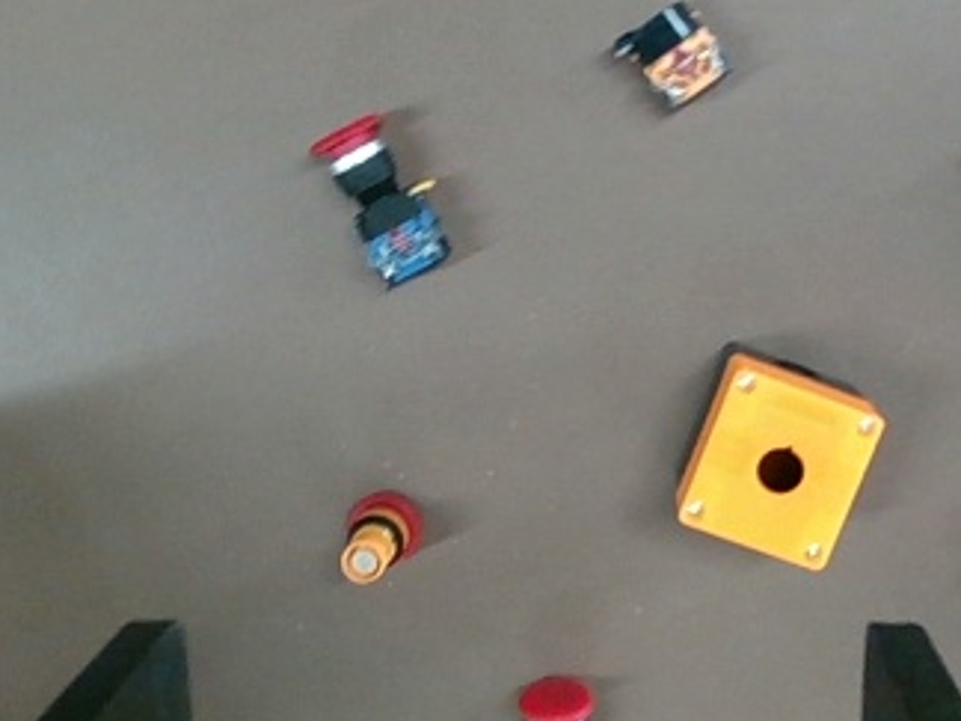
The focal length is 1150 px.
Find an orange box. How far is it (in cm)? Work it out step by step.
Position in the image: (787, 437)
Opposite edges: (748, 545), (809, 375)
Apparent size = sqrt((809 - 748)^2 + (545 - 375)^2) = 181 px
Real size: about 8.2 cm
Distance = focal length * real size / apparent size = 1150 * 8.2 / 181 = 52.1 cm
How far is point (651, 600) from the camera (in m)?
0.594
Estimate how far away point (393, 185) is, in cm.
54.7
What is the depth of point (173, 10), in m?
0.554
